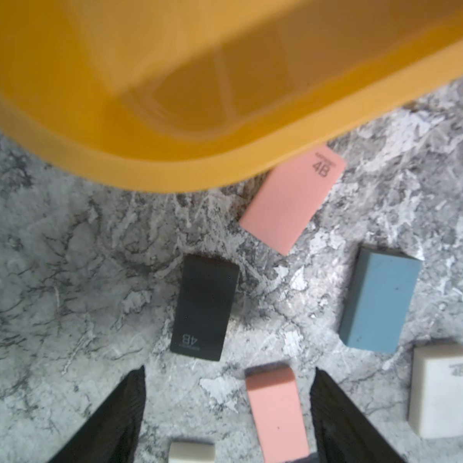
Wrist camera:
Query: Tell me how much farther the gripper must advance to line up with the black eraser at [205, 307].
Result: 29 mm
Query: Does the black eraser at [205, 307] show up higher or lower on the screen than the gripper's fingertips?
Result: higher
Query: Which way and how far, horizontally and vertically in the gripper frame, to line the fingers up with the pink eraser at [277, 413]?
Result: 27 mm right, 44 mm down
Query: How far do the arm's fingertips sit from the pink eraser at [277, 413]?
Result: 54 mm
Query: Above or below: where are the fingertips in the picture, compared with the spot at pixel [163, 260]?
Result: below
